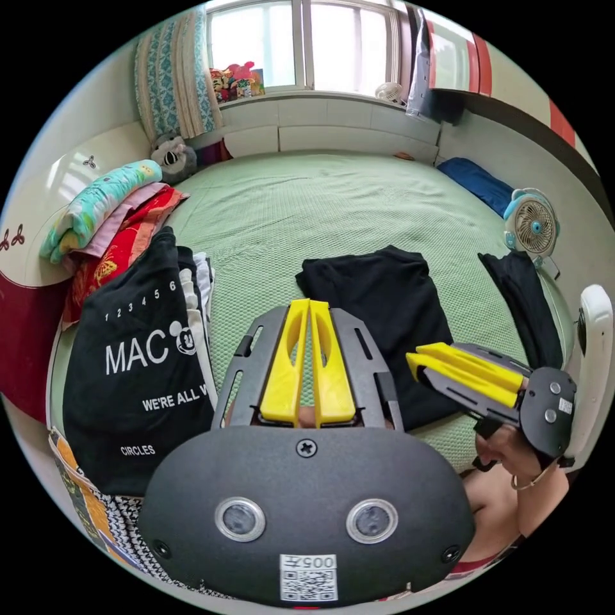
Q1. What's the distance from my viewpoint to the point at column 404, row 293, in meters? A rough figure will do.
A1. 0.35 meters

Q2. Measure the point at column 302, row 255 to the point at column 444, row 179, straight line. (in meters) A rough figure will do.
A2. 1.43 meters

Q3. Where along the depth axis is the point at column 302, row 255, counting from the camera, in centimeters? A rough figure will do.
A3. 41 centimeters

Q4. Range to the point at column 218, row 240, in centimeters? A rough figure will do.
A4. 47 centimeters

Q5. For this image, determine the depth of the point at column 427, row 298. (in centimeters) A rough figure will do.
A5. 34 centimeters

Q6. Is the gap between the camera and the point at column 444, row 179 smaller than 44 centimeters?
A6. no

